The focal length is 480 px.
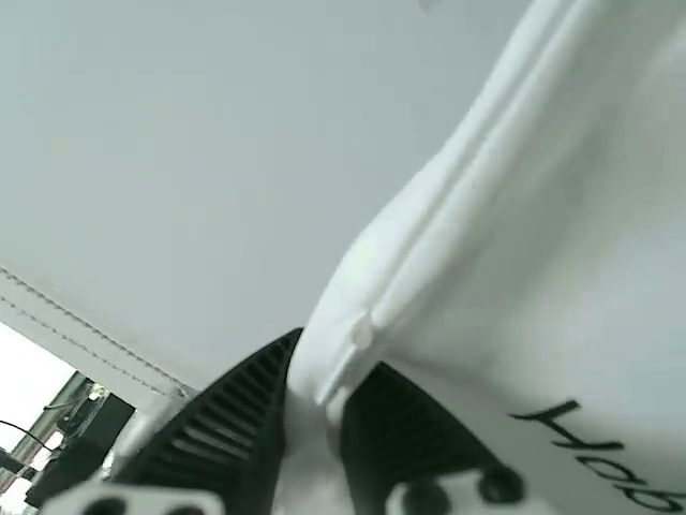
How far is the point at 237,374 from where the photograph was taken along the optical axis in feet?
0.353

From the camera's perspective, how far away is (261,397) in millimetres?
102
